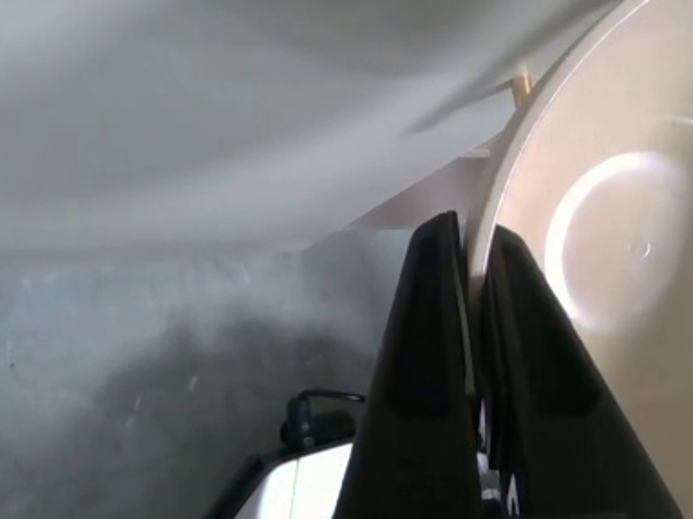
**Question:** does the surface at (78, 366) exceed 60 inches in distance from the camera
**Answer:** no

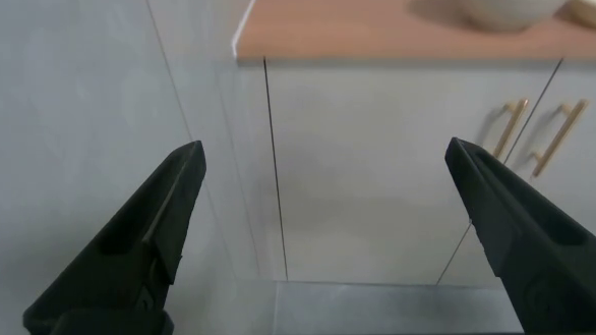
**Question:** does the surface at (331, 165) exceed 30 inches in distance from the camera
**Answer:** no

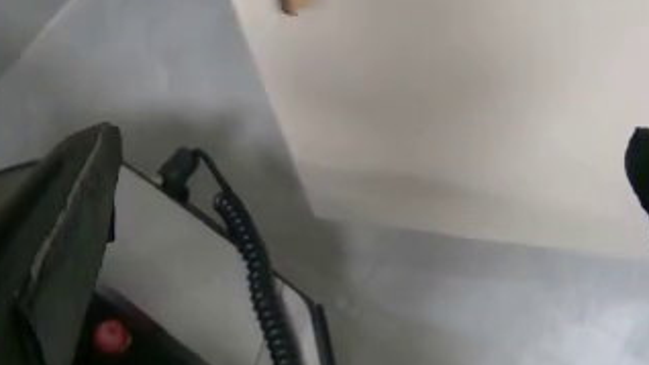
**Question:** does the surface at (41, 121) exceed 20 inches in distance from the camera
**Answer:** yes

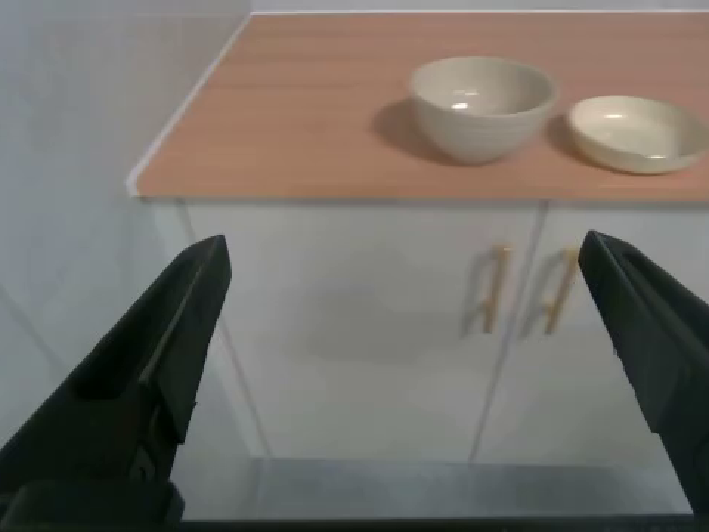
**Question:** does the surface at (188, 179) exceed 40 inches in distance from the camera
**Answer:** no

